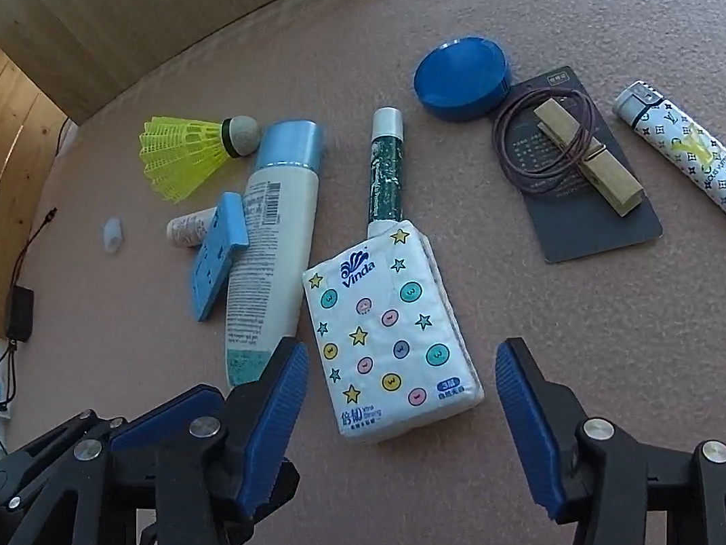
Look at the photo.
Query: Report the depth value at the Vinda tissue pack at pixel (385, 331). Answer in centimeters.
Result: 14.9 cm.
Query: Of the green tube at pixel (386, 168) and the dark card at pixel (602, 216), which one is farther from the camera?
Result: The green tube.
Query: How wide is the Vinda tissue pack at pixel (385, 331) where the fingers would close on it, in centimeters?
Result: 5.5 cm.
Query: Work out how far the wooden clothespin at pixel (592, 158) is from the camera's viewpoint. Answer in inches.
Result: 6.0 in.
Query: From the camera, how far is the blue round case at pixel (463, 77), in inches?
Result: 7.7 in.
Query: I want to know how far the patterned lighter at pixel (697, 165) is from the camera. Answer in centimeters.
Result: 13.5 cm.
